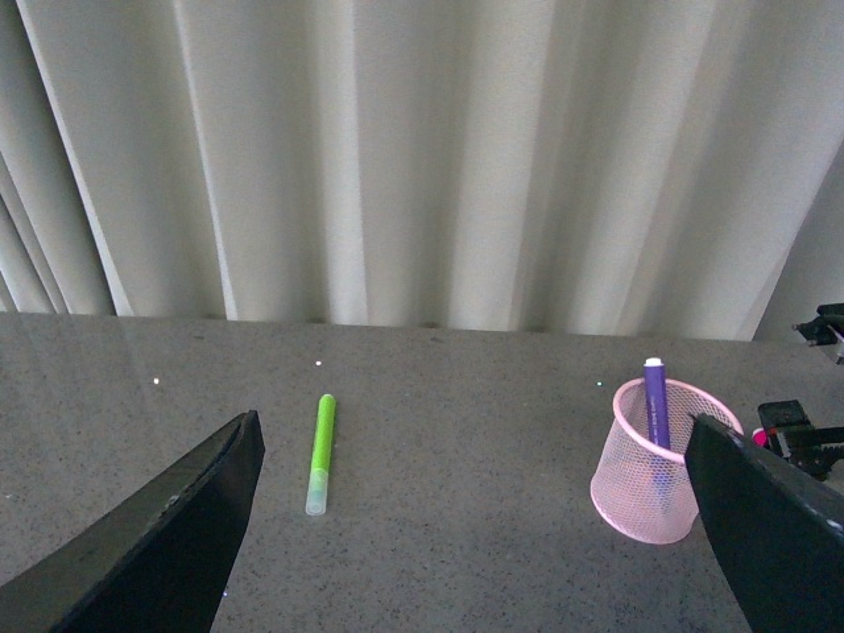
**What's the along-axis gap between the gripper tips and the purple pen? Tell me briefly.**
About 25.1 cm along the axis.

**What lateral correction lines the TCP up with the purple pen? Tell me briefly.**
Approximately 17.0 cm right.

